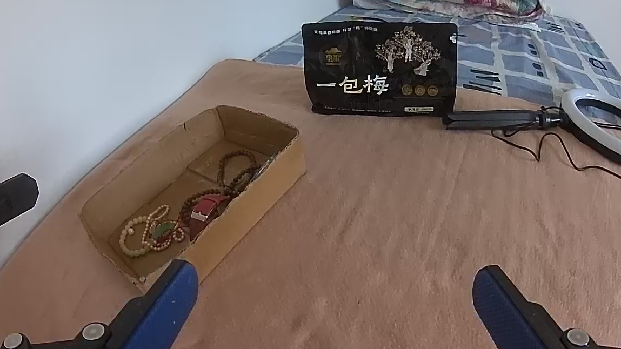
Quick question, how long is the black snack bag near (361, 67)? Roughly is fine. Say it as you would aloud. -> twenty-three centimetres
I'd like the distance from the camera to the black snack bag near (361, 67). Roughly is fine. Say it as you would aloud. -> forty-nine centimetres
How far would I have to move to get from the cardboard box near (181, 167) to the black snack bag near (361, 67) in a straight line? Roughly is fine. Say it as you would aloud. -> thirty centimetres
